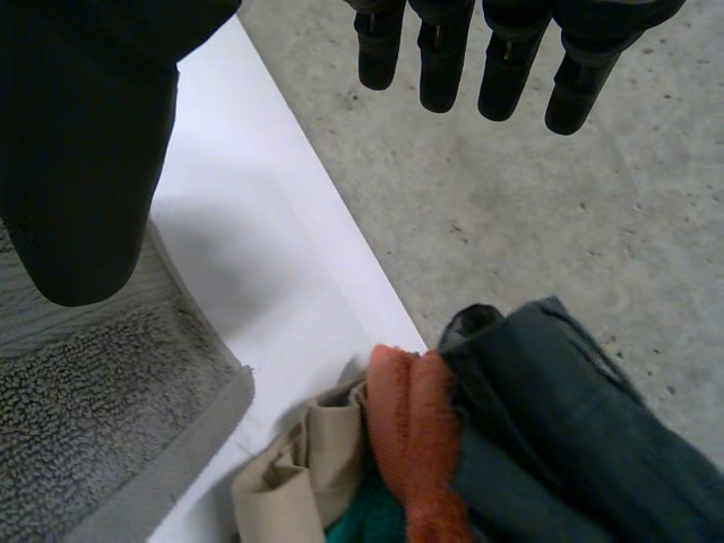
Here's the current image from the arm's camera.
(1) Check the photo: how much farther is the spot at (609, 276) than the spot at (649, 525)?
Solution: I'd say 40.0 centimeters.
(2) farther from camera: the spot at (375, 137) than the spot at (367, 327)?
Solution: Yes.
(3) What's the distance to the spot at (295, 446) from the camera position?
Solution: The spot at (295, 446) sits about 20.9 centimeters away.
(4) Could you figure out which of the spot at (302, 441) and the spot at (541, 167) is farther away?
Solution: The spot at (541, 167) is more distant.
